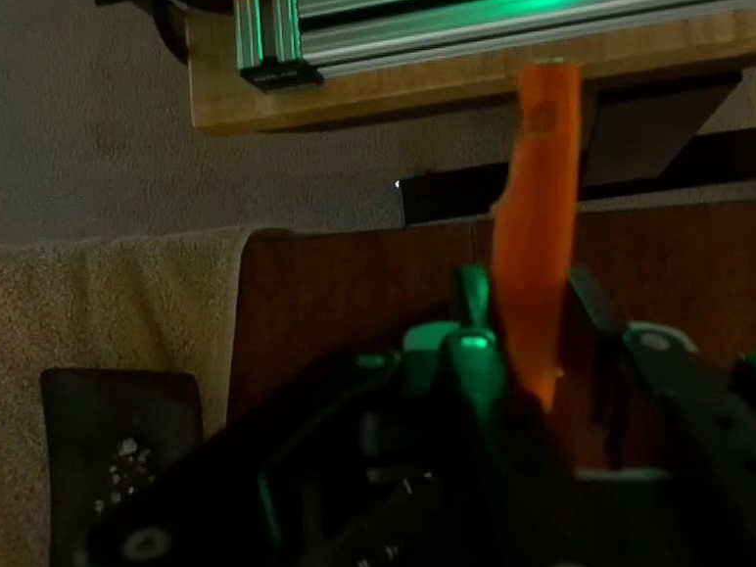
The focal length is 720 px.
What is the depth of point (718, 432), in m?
0.096
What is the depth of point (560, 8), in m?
0.366
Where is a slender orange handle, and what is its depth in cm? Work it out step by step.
Pixel: (533, 235)
Opposite edges: (493, 230), (573, 238)
Size in pixels = sqrt((573 - 493)**2 + (238 - 230)**2) = 80 px
Real size ~ 1.7 cm
Distance = focal length * real size / size in pixels = 720 * 1.7 / 80 = 15.3 cm
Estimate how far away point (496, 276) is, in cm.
15.7
